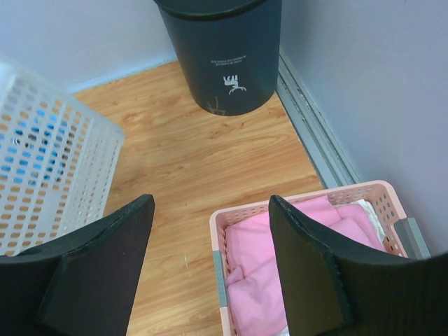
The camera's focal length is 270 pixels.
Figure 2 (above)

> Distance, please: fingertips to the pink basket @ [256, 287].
30.8 centimeters
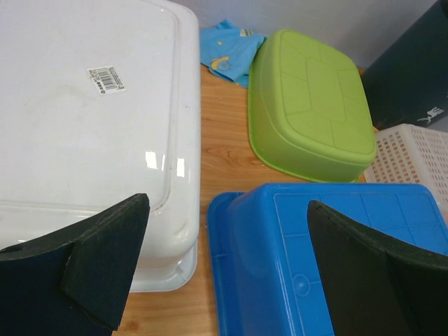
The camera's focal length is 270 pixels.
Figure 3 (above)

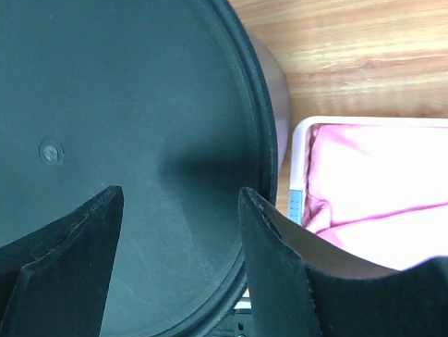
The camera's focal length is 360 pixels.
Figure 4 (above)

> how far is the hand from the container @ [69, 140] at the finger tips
7.6 centimeters
